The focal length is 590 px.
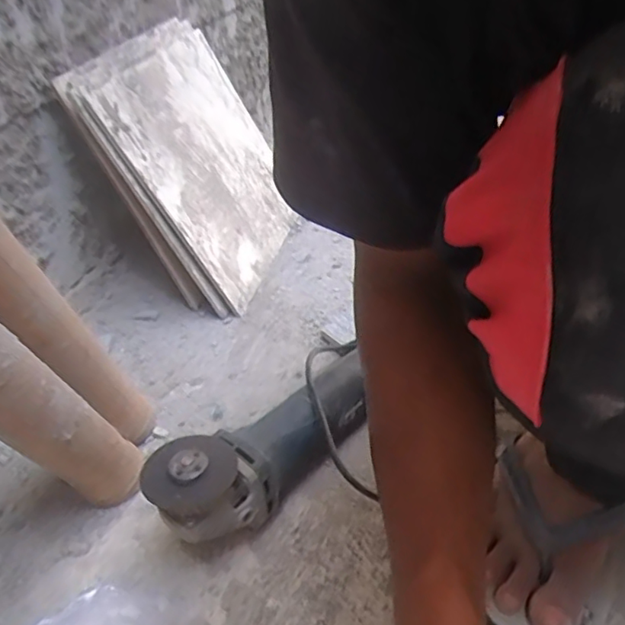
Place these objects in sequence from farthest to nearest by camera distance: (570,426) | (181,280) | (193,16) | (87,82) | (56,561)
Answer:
(193,16)
(181,280)
(87,82)
(56,561)
(570,426)

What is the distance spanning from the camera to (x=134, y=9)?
0.759 meters

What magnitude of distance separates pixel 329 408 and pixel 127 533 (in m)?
0.203

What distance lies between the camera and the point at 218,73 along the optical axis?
0.852m

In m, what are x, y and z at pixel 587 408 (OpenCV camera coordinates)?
(0.078, 0.027, 0.168)

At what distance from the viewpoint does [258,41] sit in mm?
1158

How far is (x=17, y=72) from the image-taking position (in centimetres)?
57.8

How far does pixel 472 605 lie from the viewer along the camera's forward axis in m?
0.307

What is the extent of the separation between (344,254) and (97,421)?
46.5cm

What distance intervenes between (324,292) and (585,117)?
2.058 ft

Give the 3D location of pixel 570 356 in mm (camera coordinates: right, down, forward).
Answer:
(71, 12, 163)

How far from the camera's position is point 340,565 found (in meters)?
0.473

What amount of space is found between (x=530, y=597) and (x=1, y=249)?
0.435 metres

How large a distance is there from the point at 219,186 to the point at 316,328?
0.230 meters

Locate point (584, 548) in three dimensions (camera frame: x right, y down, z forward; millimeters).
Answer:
(202, 175, 441)

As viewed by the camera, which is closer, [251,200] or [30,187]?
[30,187]

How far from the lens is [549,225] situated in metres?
0.155

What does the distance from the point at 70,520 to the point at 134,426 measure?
0.313ft

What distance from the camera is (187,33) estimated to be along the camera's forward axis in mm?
826

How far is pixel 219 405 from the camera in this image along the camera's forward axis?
2.031ft

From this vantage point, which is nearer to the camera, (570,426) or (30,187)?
(570,426)

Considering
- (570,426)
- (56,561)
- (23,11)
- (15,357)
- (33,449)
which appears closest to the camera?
(570,426)

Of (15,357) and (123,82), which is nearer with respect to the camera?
(15,357)
